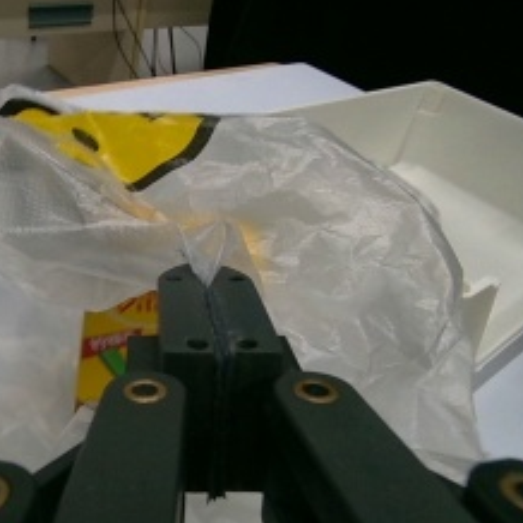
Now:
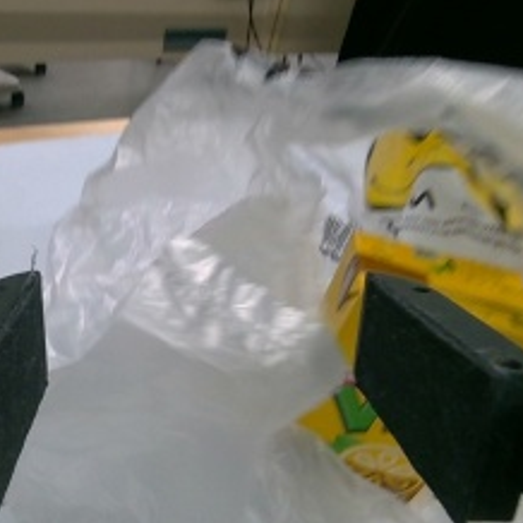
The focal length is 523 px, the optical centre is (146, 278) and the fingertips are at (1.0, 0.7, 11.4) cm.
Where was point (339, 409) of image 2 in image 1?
[111, 367]
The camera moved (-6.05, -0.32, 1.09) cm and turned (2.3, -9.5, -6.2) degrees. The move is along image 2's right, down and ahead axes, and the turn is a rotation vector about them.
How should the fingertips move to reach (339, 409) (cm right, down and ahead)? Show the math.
In image 1: (111, 367)
Lens distortion: small
Without the rotation = (111, 367) rotated by (-2.3, 9.5, 6.2) degrees = (187, 389)
Shift in x = 187 - 339 = -152 px
Pixels from centre = 187 - 146 = 41 px
Depth = (focal length * move right - pixels from centre * move ahead) / shift = (523 * (-6.05) - 41 * 1.09) / (-152) = (-3164.15 - 44.69) / (-152) = -3208.84 / (-152) = 21.1 cm
Right of the camera = (x - centre x) * depth / focal length = (339 - 146) * 21.1 / 523 = 7.8 cm
Down from the camera = (y - centre y) * depth / focal length = (409 - 278) * 21.1 / 523 = 5.3 cm
From the fingertips = (right, down, depth) - fingertips = (7.8, 5.3, 21.1) - (1.0, 0.7, 11.4) = (6.8, 4.6, 9.7) cm
Is that point where the fingertips would close? no
